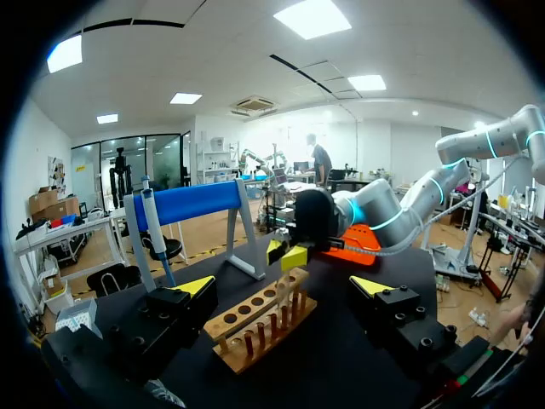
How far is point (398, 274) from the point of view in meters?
0.462

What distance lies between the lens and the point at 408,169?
154.90 inches

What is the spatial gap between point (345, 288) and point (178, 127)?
628.1 cm

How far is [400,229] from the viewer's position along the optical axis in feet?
1.173

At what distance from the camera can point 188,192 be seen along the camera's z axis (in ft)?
1.148

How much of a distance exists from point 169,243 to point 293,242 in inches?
58.98

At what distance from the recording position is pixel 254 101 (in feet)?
11.635

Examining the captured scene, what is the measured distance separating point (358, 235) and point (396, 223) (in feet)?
0.999

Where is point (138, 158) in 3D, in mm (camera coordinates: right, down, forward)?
(-4348, -1683, 4041)

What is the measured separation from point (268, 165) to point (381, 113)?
328.2cm

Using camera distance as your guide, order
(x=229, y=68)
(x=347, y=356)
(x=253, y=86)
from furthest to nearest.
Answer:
(x=253, y=86)
(x=229, y=68)
(x=347, y=356)

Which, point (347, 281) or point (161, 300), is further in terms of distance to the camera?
point (347, 281)

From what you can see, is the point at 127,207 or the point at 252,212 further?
the point at 252,212

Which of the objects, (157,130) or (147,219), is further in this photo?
(157,130)

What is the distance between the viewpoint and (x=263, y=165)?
293.9 cm

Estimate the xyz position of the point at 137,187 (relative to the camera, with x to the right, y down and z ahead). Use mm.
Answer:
(-4391, -803, 4201)

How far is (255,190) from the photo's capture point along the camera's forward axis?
5385 mm

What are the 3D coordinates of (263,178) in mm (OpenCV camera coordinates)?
(-347, -684, 3512)

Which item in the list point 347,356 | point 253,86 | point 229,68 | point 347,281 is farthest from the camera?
point 253,86

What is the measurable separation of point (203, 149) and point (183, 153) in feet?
4.895

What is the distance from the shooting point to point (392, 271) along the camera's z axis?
482 mm

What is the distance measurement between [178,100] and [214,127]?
1.716 meters

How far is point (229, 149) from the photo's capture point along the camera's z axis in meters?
4.857
